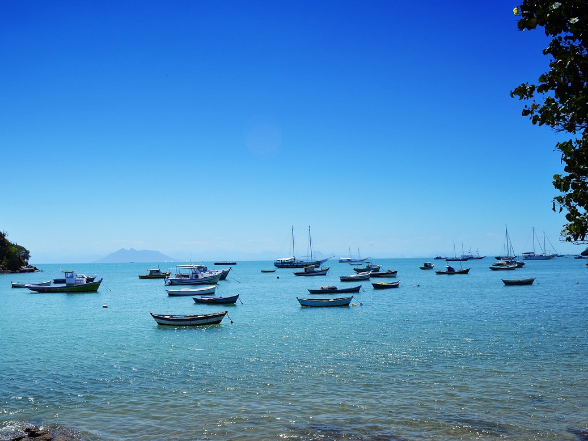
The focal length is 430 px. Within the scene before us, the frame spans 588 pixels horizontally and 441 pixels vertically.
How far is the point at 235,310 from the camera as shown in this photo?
4322 cm

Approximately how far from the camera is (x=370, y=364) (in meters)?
20.2

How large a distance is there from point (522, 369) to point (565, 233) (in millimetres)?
14063

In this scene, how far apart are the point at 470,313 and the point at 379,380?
956 inches

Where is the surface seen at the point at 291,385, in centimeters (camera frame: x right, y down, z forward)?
(-10, 653, 1696)

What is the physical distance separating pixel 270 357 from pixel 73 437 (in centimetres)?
1165

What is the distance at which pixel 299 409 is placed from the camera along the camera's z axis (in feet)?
46.5

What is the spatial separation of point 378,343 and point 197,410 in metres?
13.6

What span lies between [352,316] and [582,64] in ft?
109

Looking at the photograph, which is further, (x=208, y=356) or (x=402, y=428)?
(x=208, y=356)

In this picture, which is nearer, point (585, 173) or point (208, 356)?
point (585, 173)

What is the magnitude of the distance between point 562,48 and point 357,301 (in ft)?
144

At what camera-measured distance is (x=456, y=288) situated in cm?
6657

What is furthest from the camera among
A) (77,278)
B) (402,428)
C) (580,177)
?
(77,278)

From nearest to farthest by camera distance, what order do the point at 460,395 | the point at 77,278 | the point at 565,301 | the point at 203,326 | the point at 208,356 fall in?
the point at 460,395 < the point at 208,356 < the point at 203,326 < the point at 565,301 < the point at 77,278

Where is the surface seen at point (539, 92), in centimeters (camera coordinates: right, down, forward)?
(418, -219, 751)

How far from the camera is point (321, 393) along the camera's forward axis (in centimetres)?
1591

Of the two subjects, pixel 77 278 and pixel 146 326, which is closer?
pixel 146 326

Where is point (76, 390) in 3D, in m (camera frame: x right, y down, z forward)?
(-8.59, 6.74, 16.68)

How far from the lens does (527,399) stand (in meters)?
14.9

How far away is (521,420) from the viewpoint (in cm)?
1306

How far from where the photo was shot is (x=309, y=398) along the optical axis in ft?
50.4

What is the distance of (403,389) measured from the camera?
16227 millimetres
